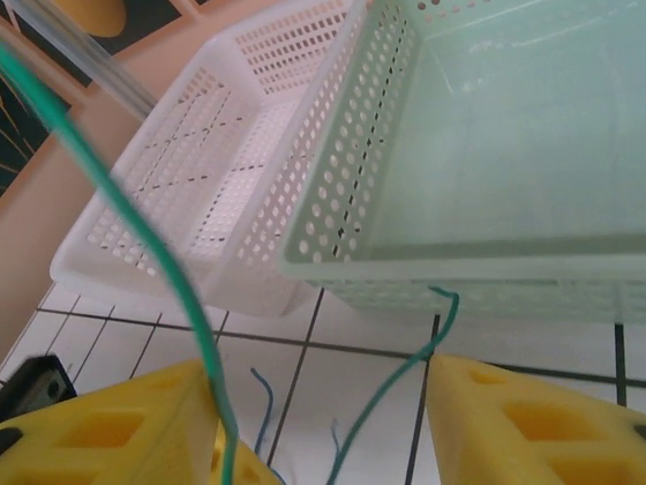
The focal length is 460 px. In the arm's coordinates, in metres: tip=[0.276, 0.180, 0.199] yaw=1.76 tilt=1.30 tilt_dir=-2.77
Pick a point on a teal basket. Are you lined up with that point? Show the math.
Teal basket: at (500, 164)
Going straight down, the gripper lands: below the picture
Offset right in the picture ~ 0.045 m
Offset up in the picture ~ 0.220 m
Picture right, in the arm's axes = (cos(yaw), sin(yaw)) = (cos(1.76), sin(1.76)) = (-0.188, 0.982)
Picture up, in the arm's axes = (-sin(yaw), cos(yaw)) = (-0.982, -0.188)
Move = offset right * picture right + offset up * picture up = 0.045 * (-0.188, 0.982) + 0.220 * (-0.982, -0.188) = (-0.225, 0.003) m
Goal = tip + move = (0.276, 0.180) + (-0.225, 0.003) = (0.051, 0.183) m
Length of the move = sqrt((-0.225)**2 + 0.003**2) = 0.225 m
Lined up (within 0.02 m)? 0.225 >= 0.02, so no
